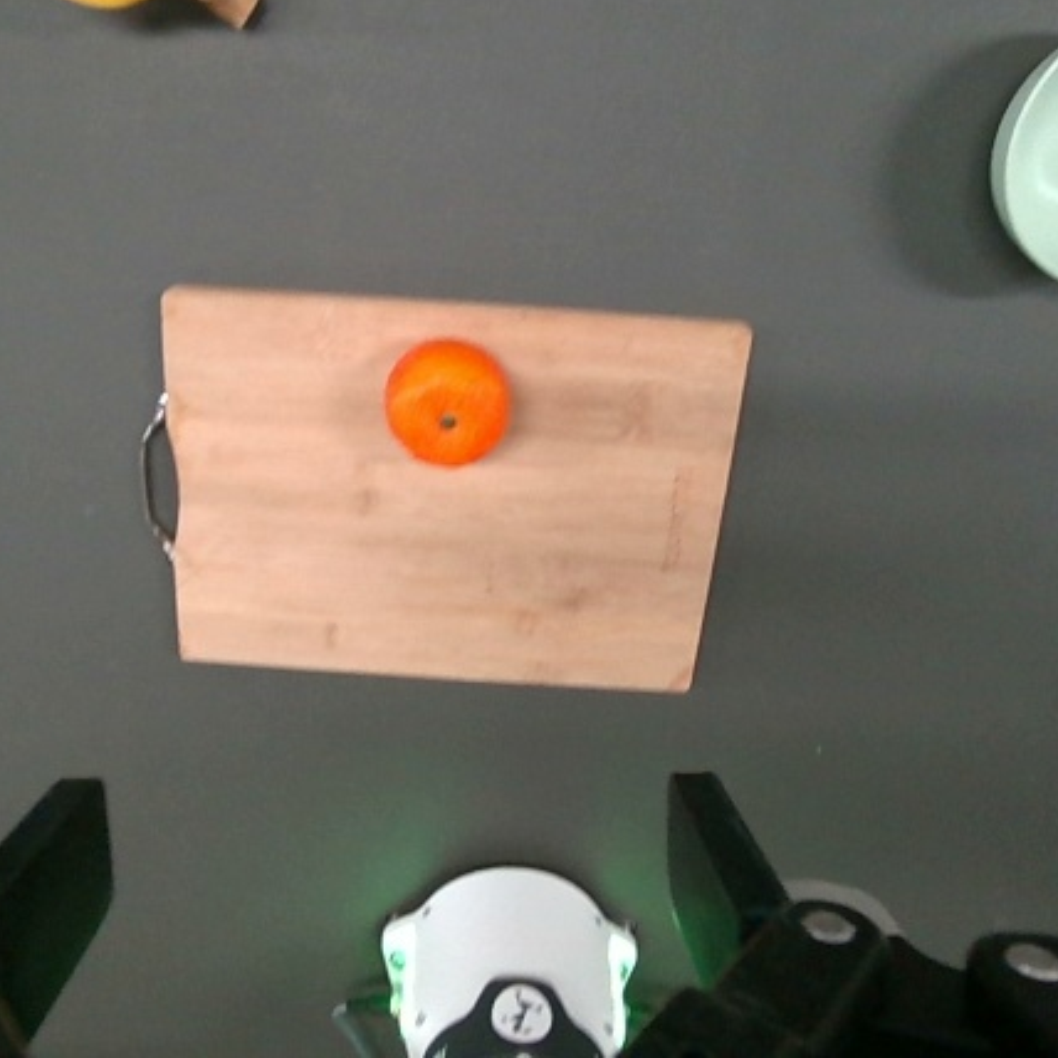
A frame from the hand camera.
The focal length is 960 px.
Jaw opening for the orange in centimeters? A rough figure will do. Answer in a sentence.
For the orange, the width is 6 centimetres.
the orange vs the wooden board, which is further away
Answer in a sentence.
Checking the orange against the wooden board, the farther from the camera turns out to be the wooden board.
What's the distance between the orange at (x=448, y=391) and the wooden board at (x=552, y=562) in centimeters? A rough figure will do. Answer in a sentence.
The direct distance between the orange at (x=448, y=391) and the wooden board at (x=552, y=562) works out to 15 centimetres.
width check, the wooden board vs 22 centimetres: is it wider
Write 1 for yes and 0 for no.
1
